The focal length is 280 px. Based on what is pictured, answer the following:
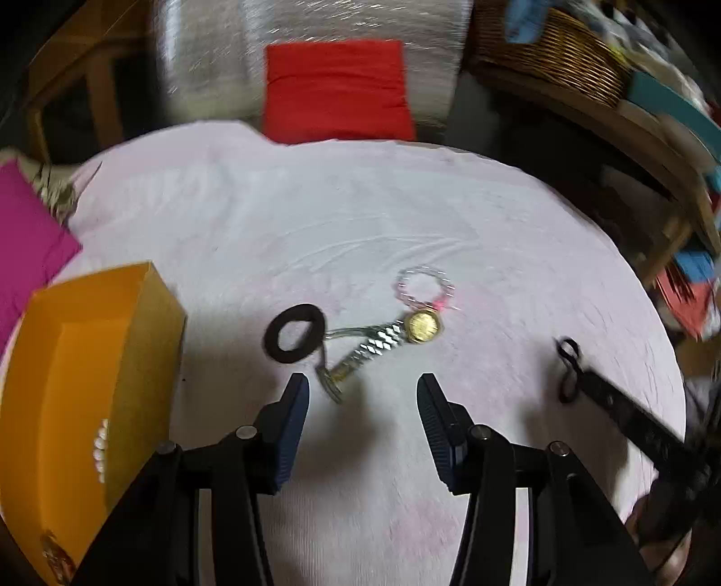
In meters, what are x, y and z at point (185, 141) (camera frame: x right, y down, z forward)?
(-0.334, -0.323, 0.380)

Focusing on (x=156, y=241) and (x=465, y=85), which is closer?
(x=156, y=241)

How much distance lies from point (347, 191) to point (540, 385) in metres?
0.310

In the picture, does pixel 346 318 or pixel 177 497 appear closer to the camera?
pixel 177 497

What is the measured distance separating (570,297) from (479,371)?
0.578 feet

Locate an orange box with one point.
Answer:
(68, 361)

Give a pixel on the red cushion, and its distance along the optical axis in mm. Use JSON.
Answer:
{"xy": [336, 90], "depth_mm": 548}

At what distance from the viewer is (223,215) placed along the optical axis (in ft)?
0.969

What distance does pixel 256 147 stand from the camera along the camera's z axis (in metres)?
0.425

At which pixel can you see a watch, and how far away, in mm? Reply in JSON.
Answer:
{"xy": [422, 327], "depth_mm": 201}

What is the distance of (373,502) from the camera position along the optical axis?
133mm

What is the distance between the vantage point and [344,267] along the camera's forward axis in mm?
242

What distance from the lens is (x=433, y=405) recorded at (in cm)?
9.3

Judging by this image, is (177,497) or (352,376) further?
(352,376)

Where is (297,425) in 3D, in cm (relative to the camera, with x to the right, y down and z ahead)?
(-2.3, 4.2, 9.3)

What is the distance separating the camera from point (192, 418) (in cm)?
15.4

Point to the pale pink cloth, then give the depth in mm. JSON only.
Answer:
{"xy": [361, 217], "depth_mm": 297}

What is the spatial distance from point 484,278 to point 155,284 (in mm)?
276

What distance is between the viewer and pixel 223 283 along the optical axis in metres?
0.226

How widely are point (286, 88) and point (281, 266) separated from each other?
62.9 cm

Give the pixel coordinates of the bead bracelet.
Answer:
[424, 286]

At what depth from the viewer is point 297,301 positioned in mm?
215
